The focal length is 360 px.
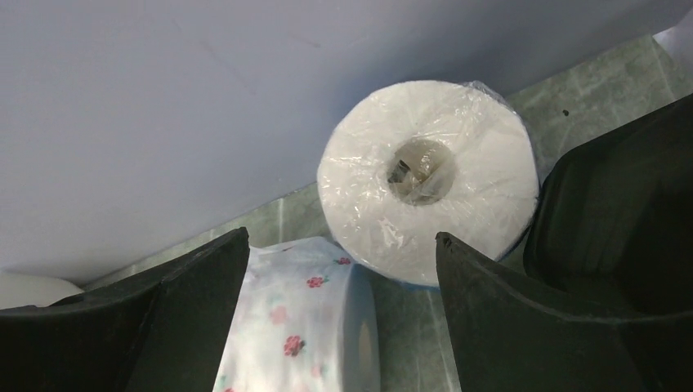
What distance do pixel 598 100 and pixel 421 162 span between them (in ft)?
0.619

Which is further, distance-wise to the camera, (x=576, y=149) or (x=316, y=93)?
(x=316, y=93)

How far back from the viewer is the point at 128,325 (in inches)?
2.84

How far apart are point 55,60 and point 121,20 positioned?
31 mm

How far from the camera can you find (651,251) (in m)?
0.097

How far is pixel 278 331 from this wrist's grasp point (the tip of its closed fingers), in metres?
0.059

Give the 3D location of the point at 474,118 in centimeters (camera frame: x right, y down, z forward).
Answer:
(6.0, -3.7, 17.5)

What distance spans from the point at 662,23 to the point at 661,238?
0.900 ft

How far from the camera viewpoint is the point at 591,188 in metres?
0.131

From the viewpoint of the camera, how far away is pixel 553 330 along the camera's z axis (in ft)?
0.201

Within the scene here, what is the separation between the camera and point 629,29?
26.4cm

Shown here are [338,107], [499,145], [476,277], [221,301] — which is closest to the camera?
[476,277]

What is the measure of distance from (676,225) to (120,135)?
0.742 feet

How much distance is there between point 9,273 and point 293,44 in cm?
27.5

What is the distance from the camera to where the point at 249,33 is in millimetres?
158

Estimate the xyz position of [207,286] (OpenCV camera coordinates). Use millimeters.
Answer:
(-45, 29, 110)

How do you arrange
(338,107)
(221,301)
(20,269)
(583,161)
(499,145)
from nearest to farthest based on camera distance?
(221,301) < (583,161) < (499,145) < (338,107) < (20,269)

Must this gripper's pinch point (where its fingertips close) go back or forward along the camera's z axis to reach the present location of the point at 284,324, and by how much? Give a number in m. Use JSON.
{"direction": "forward", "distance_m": 0.021}

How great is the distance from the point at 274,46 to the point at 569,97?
9.18 inches

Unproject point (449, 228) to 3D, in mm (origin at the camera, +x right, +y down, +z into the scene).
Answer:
(45, 16, 166)

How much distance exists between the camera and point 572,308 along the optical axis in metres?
0.071

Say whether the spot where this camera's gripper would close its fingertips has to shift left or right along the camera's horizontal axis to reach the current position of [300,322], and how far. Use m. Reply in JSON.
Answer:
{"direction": "left", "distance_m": 0.020}

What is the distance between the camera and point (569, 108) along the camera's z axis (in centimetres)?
27.4

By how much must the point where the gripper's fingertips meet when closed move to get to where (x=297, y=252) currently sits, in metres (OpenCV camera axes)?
(-0.030, 0.018, 0.077)

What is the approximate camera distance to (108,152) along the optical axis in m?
0.188

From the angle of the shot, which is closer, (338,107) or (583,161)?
(583,161)
